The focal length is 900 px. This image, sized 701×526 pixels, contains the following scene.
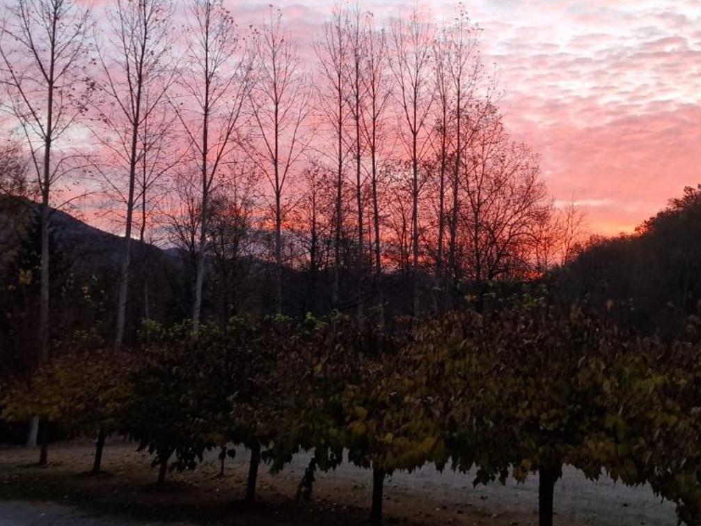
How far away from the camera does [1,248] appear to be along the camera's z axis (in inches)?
1494

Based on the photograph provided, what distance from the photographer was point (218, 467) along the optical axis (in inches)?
690

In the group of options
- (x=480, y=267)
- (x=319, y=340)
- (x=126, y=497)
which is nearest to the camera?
(x=319, y=340)

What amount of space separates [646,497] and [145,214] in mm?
16844

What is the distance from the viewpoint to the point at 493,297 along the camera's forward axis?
45.4 ft

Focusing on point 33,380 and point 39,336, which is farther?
point 39,336

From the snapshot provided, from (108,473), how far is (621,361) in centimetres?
1253

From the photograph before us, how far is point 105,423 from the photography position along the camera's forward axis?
50.0ft

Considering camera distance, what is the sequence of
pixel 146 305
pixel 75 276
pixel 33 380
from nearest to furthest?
1. pixel 33 380
2. pixel 75 276
3. pixel 146 305

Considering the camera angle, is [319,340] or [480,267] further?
[480,267]

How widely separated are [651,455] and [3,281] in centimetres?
3281

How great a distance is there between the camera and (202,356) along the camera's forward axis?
530 inches

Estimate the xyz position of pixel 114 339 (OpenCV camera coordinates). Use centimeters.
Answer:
(-711, 226, 2749)

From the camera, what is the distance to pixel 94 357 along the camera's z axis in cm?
1736

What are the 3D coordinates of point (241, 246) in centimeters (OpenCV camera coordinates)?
(-497, -77, 4137)

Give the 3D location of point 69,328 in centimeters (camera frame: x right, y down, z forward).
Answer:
(-803, 184, 2607)

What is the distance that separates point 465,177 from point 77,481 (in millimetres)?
16834

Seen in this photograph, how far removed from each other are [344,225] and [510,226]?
18.5ft

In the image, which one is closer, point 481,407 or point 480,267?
point 481,407

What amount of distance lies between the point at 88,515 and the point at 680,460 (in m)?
9.42

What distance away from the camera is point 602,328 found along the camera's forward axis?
8.71 m

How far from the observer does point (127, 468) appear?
18.6 m

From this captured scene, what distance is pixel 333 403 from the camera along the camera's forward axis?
10627 mm
